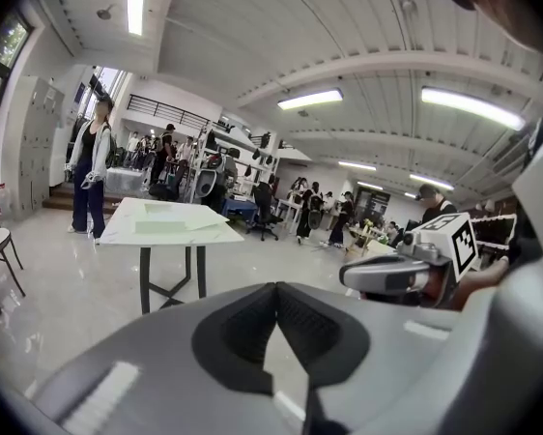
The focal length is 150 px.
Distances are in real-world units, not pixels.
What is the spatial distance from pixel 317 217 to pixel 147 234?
326.5 cm

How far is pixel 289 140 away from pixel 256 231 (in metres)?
3.248

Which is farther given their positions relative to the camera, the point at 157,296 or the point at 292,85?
the point at 292,85

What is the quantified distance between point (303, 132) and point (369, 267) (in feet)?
14.965

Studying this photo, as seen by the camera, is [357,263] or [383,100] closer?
[357,263]

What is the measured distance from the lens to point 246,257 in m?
2.118

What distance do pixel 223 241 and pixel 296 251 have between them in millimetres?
2326

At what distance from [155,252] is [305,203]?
303.9 centimetres

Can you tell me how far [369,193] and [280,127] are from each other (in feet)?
14.574

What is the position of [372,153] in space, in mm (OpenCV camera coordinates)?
(2932, -1843, 3502)

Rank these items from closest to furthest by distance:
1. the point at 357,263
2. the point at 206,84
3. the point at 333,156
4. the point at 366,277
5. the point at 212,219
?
the point at 366,277 < the point at 357,263 < the point at 212,219 < the point at 206,84 < the point at 333,156

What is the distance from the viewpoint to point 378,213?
5.224 meters

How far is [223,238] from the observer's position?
77.7cm

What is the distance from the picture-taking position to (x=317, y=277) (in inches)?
84.01

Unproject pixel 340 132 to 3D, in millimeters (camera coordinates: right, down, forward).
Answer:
(1708, -2073, 3068)

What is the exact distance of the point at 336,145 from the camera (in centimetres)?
395.4

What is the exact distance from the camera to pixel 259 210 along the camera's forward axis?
9.331 ft

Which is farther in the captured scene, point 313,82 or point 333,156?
point 333,156

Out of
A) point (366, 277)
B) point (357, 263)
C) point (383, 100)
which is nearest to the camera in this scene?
point (366, 277)

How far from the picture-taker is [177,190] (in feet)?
8.417

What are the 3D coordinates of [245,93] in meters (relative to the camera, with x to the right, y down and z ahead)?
(-0.551, -2.690, 2.525)

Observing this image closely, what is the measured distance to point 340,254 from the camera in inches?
133.67

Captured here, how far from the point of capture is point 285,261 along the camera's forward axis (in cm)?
235.9
